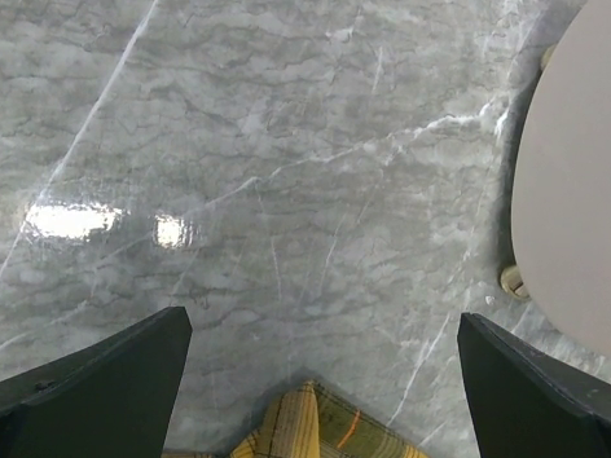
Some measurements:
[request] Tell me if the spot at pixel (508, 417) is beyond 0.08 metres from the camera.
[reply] Yes.
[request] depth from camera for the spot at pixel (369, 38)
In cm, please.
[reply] 30.6 centimetres.
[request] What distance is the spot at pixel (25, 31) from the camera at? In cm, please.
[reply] 24.9 centimetres.
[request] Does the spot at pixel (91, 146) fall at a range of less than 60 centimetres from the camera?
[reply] Yes.
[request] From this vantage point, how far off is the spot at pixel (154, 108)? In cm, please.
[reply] 26.6 centimetres.
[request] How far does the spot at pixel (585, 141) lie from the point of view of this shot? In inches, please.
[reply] 10.6 inches.
